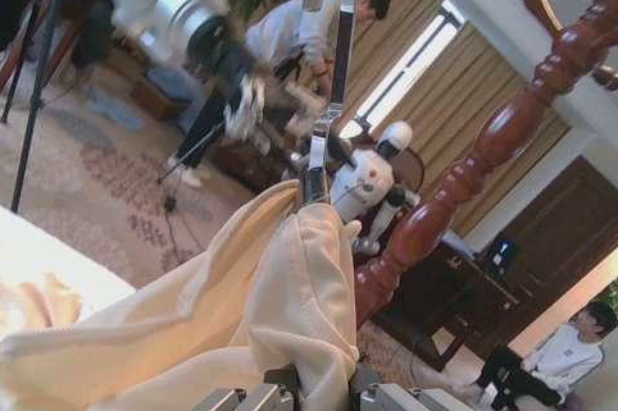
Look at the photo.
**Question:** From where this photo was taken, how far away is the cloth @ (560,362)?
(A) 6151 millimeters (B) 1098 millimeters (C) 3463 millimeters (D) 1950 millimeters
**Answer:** (C) 3463 millimeters

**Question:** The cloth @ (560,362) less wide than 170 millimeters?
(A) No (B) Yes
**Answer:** (A) No

